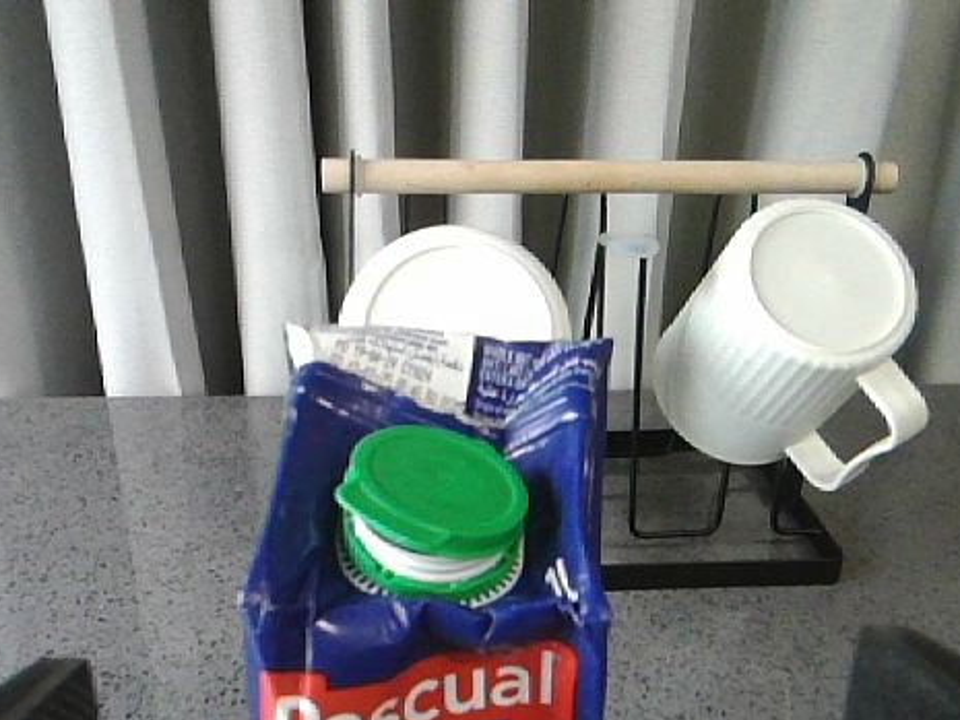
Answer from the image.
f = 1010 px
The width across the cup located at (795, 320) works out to 10.1cm.
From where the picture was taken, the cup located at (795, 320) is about 38.4cm away.
